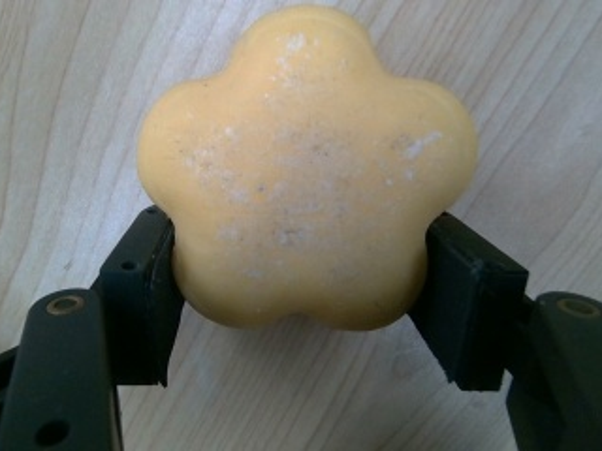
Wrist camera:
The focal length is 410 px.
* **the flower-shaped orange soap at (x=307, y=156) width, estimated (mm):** 53
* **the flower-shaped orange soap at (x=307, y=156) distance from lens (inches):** 2.4
